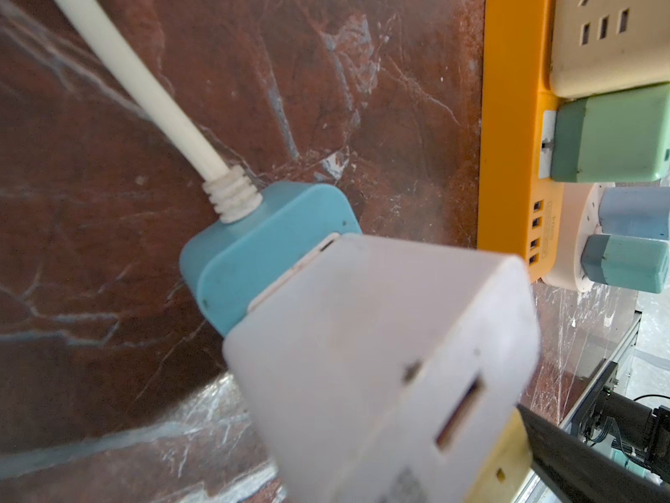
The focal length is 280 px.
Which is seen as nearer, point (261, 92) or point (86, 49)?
point (86, 49)

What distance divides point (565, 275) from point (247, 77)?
0.271m

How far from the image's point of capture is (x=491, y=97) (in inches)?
6.15

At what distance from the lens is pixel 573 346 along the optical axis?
35.0cm

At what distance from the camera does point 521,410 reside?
0.084 m

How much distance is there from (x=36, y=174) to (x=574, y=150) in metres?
0.220

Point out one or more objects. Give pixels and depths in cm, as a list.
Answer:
- round socket (575, 261): 21.6 cm
- green plug (614, 135): 13.2 cm

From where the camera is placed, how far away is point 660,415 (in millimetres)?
376

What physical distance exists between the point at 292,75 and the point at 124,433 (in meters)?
0.123

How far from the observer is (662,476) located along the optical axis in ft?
1.198

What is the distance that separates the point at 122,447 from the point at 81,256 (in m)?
0.058

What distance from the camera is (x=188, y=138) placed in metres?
0.081

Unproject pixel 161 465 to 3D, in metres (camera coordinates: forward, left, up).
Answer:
(0.100, 0.059, -0.068)

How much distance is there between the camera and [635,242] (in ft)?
0.645

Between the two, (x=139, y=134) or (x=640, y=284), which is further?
(x=640, y=284)

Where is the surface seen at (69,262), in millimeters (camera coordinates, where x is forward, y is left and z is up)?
(79, 70, -3)

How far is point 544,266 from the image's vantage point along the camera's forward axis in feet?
0.581

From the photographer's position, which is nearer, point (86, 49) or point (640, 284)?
point (86, 49)
